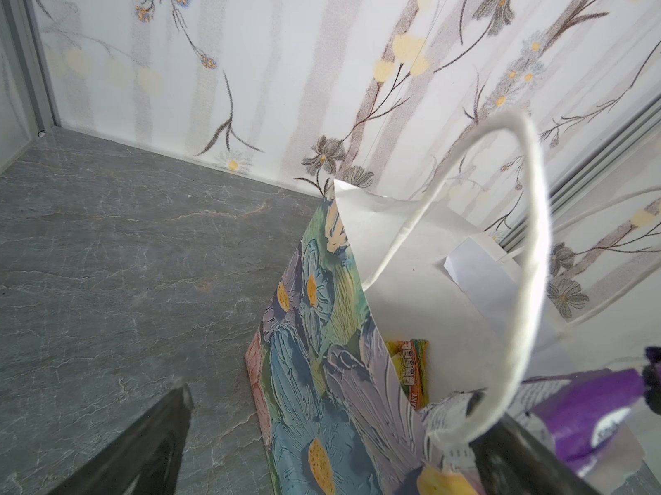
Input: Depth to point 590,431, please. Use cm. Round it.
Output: Somewhere near 11 cm.
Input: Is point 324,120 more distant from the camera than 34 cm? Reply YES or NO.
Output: YES
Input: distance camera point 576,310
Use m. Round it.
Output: Somewhere near 0.75 m.
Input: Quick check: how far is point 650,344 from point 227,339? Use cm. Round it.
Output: I'd say 89 cm.
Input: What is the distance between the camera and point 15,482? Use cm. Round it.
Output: Approximately 22 cm.
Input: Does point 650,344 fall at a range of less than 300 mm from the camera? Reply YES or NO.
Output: NO
